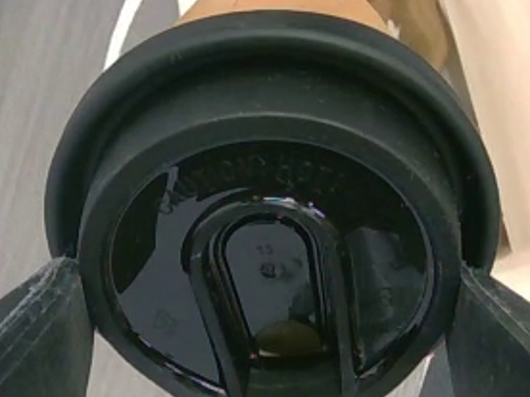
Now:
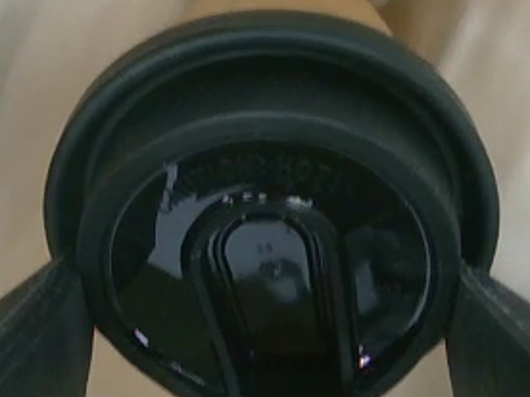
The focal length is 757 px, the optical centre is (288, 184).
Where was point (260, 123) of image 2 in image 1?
moved
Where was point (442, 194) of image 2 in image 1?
moved
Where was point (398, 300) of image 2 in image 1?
moved
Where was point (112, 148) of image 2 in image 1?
moved
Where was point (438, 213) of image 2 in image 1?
moved
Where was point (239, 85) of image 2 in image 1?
moved
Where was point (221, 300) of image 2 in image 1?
moved
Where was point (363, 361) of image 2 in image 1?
moved
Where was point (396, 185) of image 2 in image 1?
moved
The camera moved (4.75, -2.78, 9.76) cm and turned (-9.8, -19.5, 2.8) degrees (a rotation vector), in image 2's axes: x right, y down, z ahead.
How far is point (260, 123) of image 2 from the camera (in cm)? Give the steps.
In image 1: it moved, so can't triangulate
Depth by eye ≈ 12.1 cm
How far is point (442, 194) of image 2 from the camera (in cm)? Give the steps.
In image 1: it moved, so can't triangulate
Depth by eye ≈ 13.2 cm
